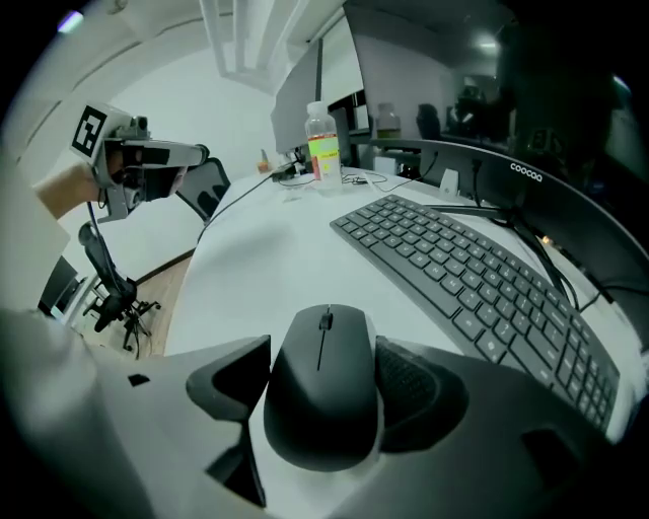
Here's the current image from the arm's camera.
Point to the black computer mouse.
Answer:
<319, 394>
Roughly how far is the point at <307, 269> from the point at <363, 332> in the actual scene? Roughly is fine.
Answer:
94 millimeters.
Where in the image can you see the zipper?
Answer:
I don't see any zipper in this image.
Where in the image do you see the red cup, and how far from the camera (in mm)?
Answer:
The camera can't see the red cup from here.
what is distance of the point at <416, 217> to the camera
Roughly is fine.
Answer:
181 millimeters.
